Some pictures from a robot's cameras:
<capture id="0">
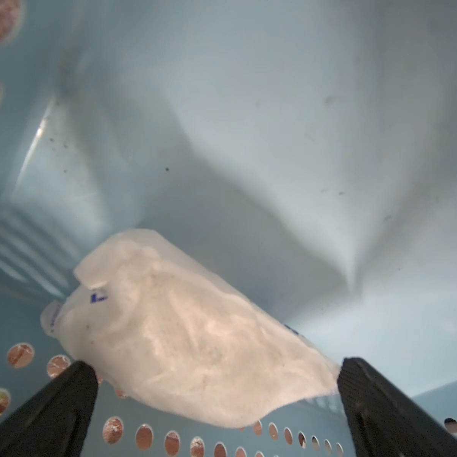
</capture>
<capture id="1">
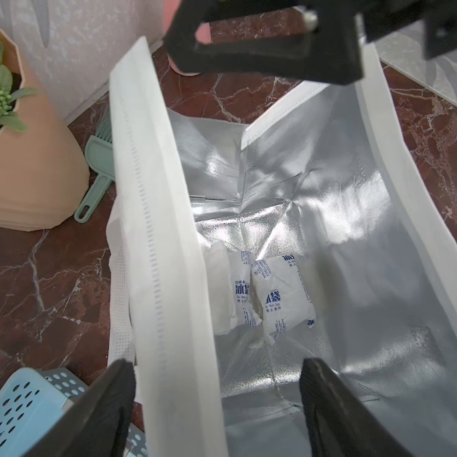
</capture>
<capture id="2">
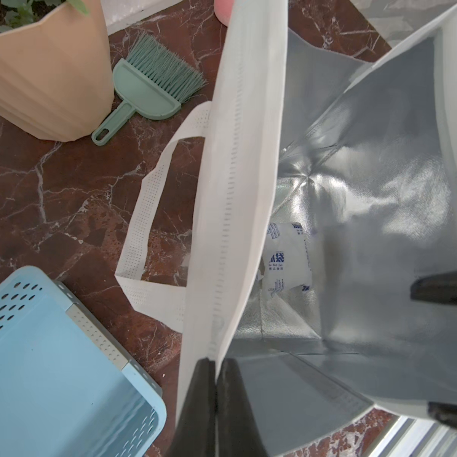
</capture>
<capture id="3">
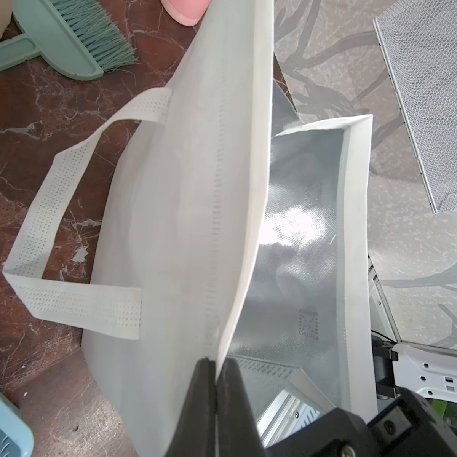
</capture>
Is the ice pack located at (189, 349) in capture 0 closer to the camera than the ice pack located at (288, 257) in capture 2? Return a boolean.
True
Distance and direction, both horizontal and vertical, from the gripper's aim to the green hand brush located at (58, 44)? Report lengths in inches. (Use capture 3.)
8.0 inches left, 5.3 inches up.
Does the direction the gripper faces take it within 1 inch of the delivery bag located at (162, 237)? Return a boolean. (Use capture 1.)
False
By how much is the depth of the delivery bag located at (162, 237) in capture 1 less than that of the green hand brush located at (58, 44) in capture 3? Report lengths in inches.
8.3 inches.
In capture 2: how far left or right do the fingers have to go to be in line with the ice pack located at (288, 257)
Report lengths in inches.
3.9 inches right.
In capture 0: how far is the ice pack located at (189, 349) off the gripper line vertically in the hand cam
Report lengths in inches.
0.5 inches up.
